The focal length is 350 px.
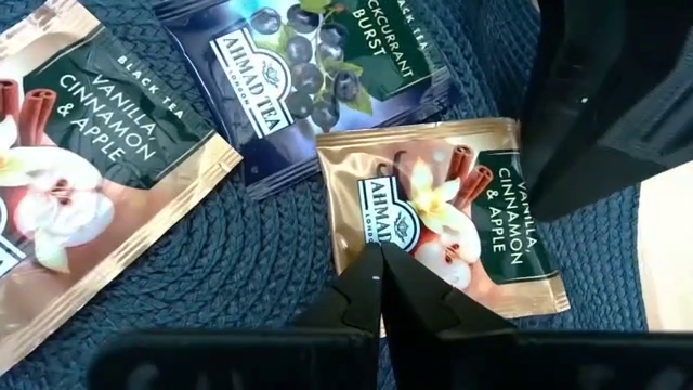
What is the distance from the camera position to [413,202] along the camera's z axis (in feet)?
0.36

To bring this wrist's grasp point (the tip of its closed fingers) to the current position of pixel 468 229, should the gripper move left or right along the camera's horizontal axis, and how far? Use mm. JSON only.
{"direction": "right", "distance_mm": 27}

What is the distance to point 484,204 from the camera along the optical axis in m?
0.11

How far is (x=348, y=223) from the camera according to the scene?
0.352 ft

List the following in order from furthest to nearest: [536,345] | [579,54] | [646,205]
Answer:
[646,205] > [579,54] > [536,345]

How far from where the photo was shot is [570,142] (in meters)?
0.10

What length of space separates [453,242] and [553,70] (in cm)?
5.8

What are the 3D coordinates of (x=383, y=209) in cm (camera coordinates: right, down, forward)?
(1.1, 0.3, 10.8)

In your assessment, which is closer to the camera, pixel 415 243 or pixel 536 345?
pixel 536 345

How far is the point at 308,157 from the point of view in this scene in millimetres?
111

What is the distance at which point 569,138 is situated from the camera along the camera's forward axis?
0.10 metres

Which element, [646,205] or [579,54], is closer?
[579,54]

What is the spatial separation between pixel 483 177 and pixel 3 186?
141 millimetres

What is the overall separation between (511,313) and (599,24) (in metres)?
0.09

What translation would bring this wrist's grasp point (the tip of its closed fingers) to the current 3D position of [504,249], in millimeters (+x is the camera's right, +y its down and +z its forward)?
(38, -3, 0)

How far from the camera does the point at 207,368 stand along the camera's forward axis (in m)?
0.04

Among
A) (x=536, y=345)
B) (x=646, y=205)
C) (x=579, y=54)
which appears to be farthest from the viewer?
(x=646, y=205)

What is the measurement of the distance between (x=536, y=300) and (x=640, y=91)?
6.5cm

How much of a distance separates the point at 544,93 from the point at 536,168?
23 millimetres

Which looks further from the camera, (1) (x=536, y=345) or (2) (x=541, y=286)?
(2) (x=541, y=286)

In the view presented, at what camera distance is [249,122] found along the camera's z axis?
4.36 inches

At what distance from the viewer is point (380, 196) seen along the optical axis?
0.11 m

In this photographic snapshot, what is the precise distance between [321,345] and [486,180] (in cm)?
9.3

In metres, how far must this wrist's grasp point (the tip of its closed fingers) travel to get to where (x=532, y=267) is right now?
0.05

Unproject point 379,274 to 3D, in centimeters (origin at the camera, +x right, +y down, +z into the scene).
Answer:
(0.7, 1.8, 8.2)

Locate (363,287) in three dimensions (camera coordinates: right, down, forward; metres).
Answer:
(0.003, 0.019, 0.074)
